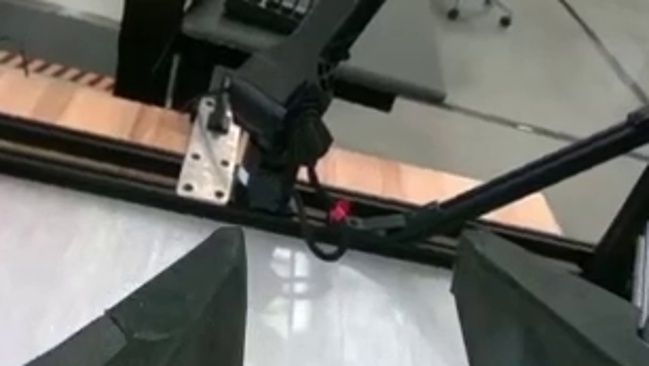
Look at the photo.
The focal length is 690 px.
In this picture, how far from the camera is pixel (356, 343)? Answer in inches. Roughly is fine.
Pixel (356, 343) lies at roughly 23 inches from the camera.
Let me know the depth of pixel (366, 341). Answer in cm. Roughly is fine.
Pixel (366, 341) lies at roughly 59 centimeters from the camera.
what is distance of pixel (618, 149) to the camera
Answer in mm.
In camera coordinates, pixel (618, 149) has a depth of 623 millimeters.
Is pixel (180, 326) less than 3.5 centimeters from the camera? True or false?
false
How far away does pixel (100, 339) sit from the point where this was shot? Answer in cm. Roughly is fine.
Looking through the camera, pixel (100, 339) is about 7 centimeters away.
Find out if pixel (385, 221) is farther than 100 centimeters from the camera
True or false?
false
